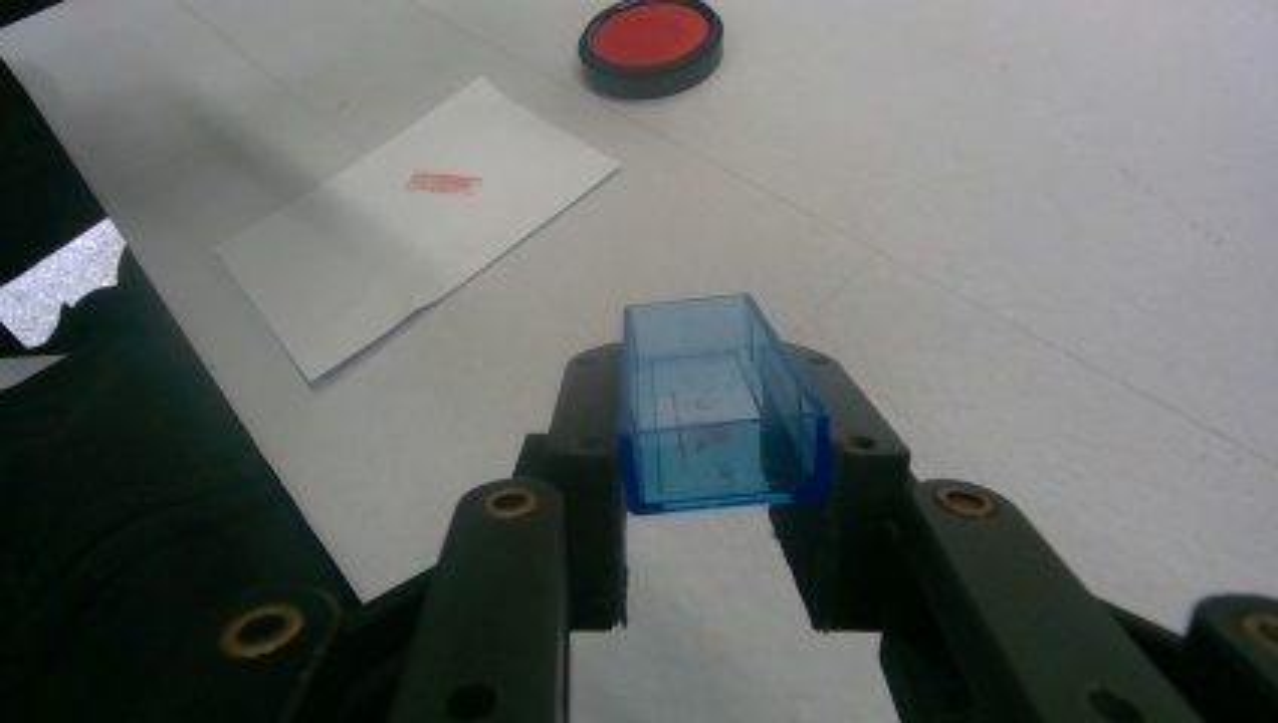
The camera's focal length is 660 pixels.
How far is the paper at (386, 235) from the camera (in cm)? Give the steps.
Real span ≈ 14.6 cm
Endpoints: (264, 315), (554, 127)
Span in pixels = √((554 - 264)² + (315 - 127)²) = 346 px
Distance = focal length × real span / span in pixels = 660 × 14.6 / 346 = 27.8 cm
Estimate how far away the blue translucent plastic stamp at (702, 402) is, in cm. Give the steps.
Real span ≈ 2.4 cm
Endpoints: (622, 409), (814, 394)
Span in pixels = √((814 - 622)² + (409 - 394)²) = 193 px
Distance = focal length × real span / span in pixels = 660 × 2.4 / 193 = 8.2 cm
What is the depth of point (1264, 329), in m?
0.19
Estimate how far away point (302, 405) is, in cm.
23.0
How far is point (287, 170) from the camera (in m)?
0.31
